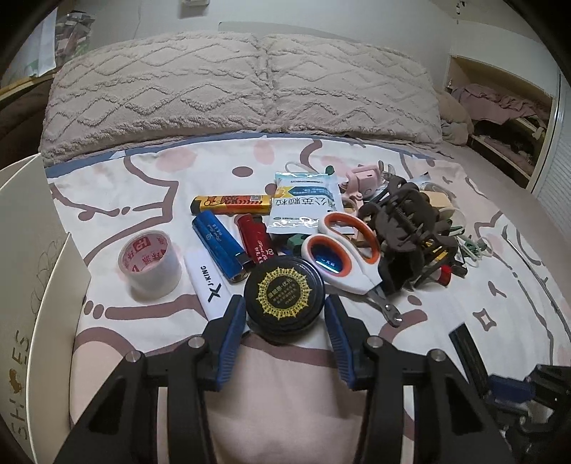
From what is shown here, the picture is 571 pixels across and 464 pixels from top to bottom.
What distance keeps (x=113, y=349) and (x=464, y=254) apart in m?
0.34

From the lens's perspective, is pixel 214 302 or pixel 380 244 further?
pixel 380 244

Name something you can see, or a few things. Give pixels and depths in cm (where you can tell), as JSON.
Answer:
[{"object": "white lighter", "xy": [211, 285], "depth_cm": 13.9}, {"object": "white shoe box", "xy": [32, 250]}, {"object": "black round tin", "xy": [284, 298], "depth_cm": 12.1}]

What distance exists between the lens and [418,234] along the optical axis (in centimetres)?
13.5

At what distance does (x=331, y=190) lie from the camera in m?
0.21

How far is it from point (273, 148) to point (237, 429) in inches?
11.80

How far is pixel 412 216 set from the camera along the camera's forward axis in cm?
14.0

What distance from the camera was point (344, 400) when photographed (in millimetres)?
95

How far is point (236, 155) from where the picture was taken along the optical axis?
0.26 metres

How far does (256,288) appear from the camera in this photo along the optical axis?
126mm

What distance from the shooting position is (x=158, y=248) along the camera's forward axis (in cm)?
15.2

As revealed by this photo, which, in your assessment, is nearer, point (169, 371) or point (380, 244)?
point (169, 371)

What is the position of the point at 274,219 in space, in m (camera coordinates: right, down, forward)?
(-0.007, -0.021, 0.174)

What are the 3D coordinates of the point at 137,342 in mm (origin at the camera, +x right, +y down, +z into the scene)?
(-93, 62, 107)

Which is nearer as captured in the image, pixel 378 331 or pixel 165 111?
pixel 378 331

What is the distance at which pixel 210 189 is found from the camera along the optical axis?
0.23 metres

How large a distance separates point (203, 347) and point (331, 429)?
3.14 inches

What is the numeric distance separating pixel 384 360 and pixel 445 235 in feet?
0.42
